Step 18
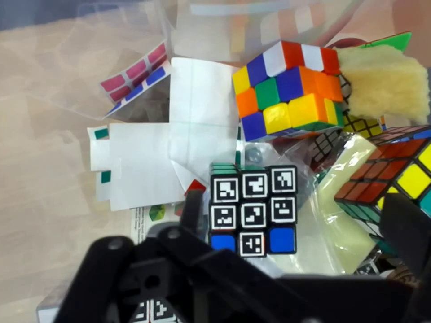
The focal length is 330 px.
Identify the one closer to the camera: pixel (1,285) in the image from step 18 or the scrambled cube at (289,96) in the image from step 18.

the scrambled cube at (289,96) in the image from step 18

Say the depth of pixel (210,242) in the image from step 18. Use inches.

around 8.1 inches

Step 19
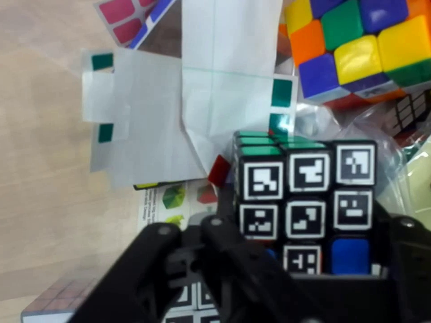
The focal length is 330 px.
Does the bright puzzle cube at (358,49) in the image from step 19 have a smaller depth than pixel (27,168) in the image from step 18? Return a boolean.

true

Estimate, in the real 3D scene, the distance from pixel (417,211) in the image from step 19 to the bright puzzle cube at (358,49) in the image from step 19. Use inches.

around 3.3 inches

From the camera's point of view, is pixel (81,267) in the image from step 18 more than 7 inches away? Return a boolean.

false

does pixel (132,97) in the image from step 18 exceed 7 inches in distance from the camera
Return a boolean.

true

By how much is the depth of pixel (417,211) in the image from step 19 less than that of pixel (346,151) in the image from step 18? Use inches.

3.2 inches

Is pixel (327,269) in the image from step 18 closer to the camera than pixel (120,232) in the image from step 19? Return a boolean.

true

